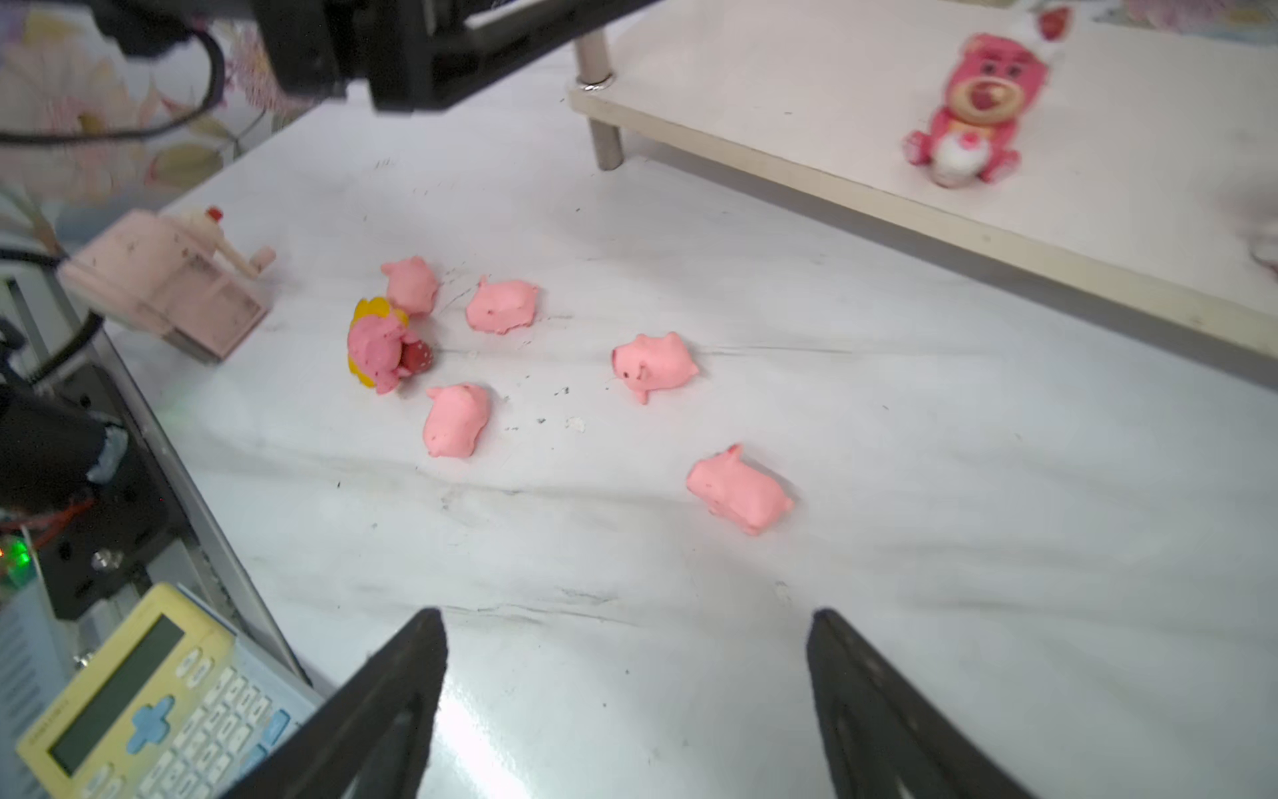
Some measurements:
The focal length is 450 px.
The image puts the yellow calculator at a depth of 8.3 inches.
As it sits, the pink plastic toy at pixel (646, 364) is 1.2 inches tall.
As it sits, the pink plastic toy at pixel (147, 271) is 3.4 inches tall.
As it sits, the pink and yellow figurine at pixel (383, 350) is 1.6 inches tall.
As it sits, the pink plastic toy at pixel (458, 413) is 1.0 inches tall.
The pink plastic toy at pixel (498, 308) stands 1.2 inches high.
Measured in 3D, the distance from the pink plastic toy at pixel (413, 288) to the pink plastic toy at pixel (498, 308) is 3.0 inches.
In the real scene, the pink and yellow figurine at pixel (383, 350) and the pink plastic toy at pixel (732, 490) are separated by 8.7 inches, point to point.
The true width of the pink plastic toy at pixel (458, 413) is 1.3 inches.
